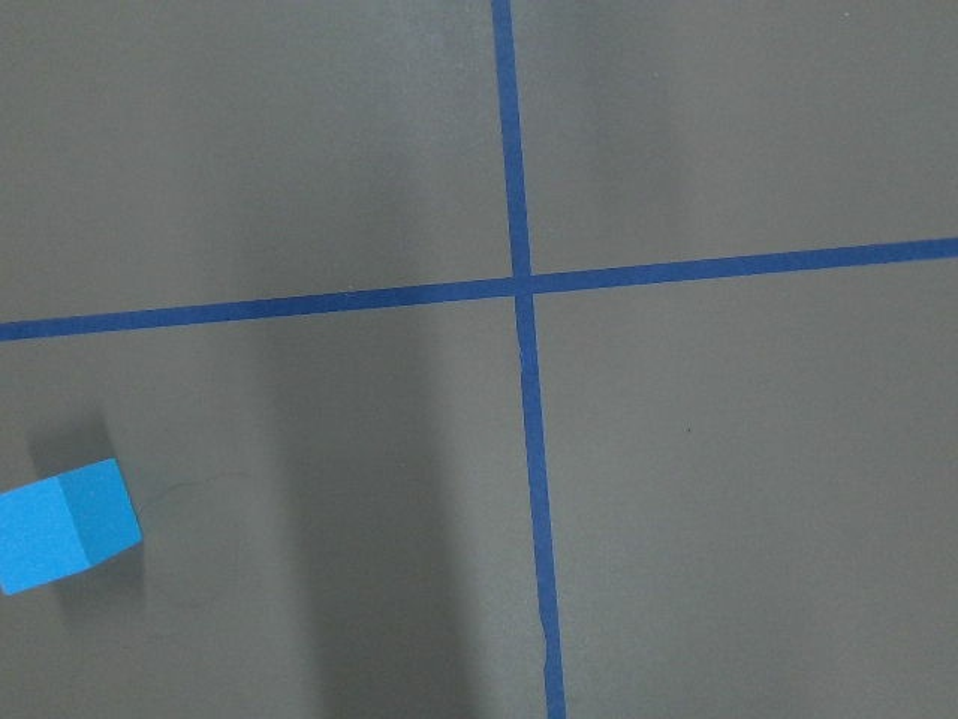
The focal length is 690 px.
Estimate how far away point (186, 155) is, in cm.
37.8
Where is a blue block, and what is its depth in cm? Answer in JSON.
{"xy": [65, 523], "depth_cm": 33.5}
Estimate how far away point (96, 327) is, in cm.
38.4
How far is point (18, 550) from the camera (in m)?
0.335
